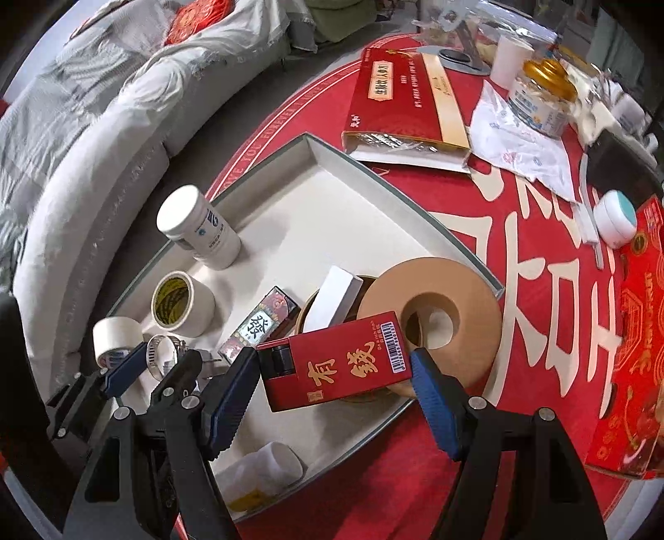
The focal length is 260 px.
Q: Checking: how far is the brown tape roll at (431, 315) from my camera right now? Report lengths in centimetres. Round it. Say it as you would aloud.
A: fifteen centimetres
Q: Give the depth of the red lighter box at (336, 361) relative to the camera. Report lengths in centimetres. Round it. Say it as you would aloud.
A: eleven centimetres
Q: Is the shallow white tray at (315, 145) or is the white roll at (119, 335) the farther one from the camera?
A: the shallow white tray
